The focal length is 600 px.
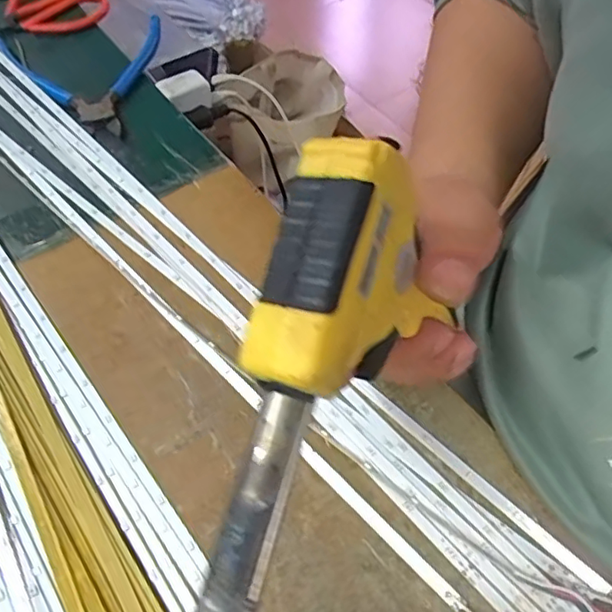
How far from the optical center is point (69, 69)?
0.493m

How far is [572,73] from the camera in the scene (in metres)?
0.263

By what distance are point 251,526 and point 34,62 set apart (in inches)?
17.67

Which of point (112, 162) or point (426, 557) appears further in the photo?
point (112, 162)

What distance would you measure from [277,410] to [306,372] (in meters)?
0.015

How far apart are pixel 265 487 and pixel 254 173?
719 millimetres

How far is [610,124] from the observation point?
24.4cm

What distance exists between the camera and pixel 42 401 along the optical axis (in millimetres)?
291

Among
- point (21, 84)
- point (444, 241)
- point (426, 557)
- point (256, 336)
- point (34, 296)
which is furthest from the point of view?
point (21, 84)

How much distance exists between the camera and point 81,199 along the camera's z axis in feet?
1.216

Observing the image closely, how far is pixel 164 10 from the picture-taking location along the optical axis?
107.4cm

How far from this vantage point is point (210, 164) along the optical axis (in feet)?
1.327

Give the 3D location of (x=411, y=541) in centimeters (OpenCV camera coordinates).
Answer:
(4.6, 10.4, 26.2)

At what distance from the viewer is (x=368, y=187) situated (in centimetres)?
18.3

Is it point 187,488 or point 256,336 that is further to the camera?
point 187,488

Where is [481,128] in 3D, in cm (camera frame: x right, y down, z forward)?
(9.8, -9.9, 33.8)

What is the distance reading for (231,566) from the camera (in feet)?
0.549

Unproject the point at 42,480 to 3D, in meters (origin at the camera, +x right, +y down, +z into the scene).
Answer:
(-0.119, 0.079, 0.264)

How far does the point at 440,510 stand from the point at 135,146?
305 millimetres

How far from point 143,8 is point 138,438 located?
1.004 metres

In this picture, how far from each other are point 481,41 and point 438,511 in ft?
0.870

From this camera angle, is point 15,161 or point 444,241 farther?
point 15,161

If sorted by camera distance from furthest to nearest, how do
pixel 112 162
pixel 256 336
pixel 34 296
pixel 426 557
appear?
pixel 112 162, pixel 34 296, pixel 426 557, pixel 256 336
